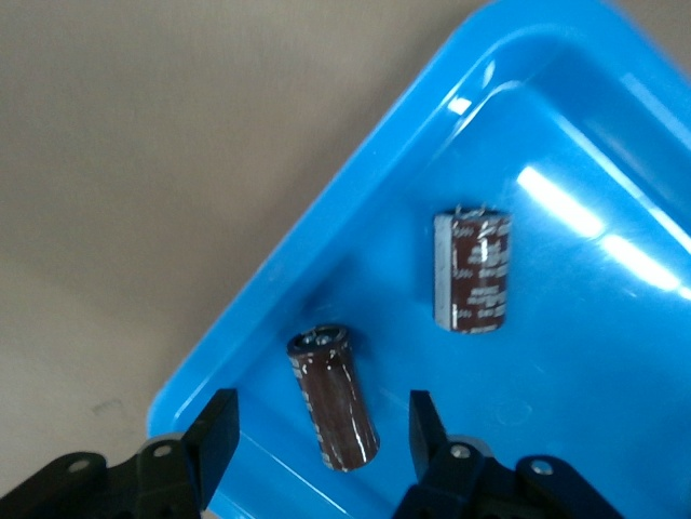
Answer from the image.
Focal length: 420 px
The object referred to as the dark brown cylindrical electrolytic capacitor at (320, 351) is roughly 7 cm long.
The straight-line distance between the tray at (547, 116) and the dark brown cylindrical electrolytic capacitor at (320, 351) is 13 cm.
